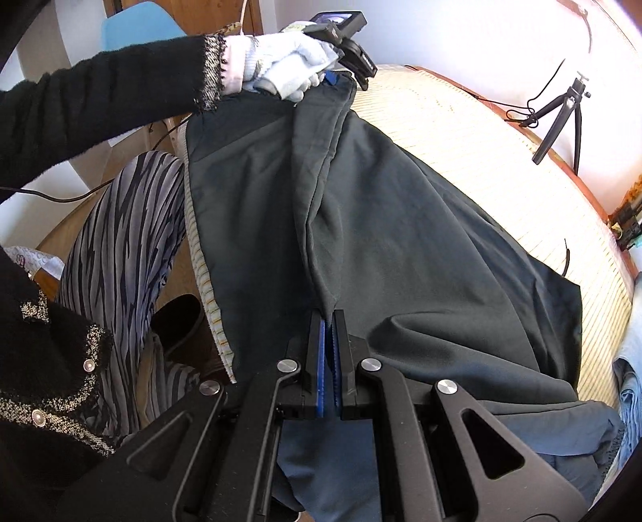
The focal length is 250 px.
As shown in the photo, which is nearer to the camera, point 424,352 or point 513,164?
point 424,352

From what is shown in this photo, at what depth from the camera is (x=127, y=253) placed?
235 millimetres

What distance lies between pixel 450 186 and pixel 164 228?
0.34 m

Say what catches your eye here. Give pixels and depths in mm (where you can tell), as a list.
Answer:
- pants (401, 241): 191 mm
- small black tripod (562, 117)
- blue garment (630, 402)

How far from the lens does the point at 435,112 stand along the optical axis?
0.32 metres

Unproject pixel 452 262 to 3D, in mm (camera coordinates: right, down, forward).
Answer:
(103, 7, 178)

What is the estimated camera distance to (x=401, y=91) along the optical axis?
366 millimetres

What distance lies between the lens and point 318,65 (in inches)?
10.03

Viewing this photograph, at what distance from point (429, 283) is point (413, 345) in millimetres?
51

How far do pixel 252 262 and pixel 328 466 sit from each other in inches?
6.21

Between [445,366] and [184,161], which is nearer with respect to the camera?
[445,366]

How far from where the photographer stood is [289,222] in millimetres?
198

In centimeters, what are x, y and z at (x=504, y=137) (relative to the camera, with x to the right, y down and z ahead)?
(30.2, -19.1, 29.5)

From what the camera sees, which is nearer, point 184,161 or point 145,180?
point 145,180

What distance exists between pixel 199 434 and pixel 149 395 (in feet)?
1.12

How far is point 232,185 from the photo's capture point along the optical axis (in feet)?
0.76

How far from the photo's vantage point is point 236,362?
0.15 metres

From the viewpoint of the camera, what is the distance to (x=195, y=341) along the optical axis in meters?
0.47
